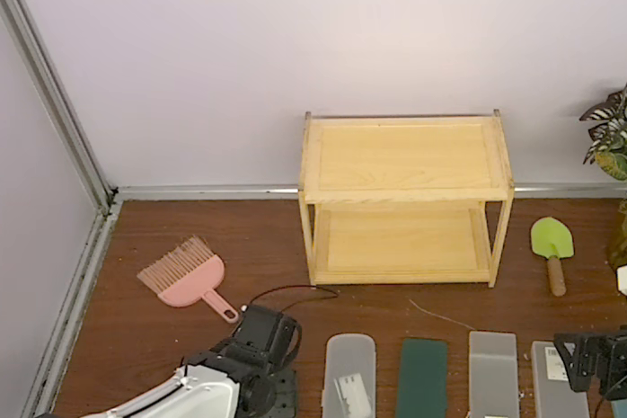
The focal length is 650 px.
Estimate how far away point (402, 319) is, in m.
1.055
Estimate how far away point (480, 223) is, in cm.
116.0
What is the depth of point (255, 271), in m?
1.117
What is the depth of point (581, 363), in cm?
68.0
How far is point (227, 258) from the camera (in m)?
1.134
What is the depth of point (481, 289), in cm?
109.5
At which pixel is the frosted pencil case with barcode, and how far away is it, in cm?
(493, 356), 98.8 cm
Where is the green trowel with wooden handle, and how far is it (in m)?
(551, 239), 1.157 m
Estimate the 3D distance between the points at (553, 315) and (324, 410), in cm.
40.3
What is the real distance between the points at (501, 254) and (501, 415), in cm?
25.4
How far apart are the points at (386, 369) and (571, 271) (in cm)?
36.2
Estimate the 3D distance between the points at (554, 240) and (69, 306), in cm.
86.3
